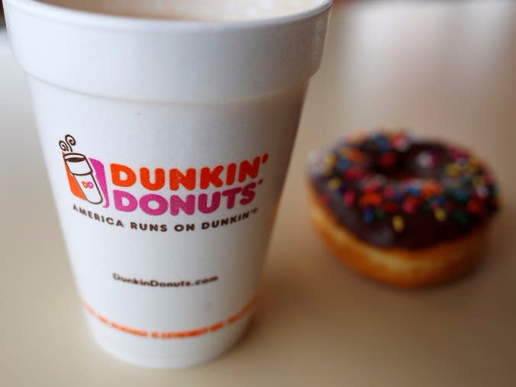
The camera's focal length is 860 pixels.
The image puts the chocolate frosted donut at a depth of 15.7in.
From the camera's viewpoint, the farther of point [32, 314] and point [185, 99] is point [32, 314].
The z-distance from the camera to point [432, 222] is 15.0in.
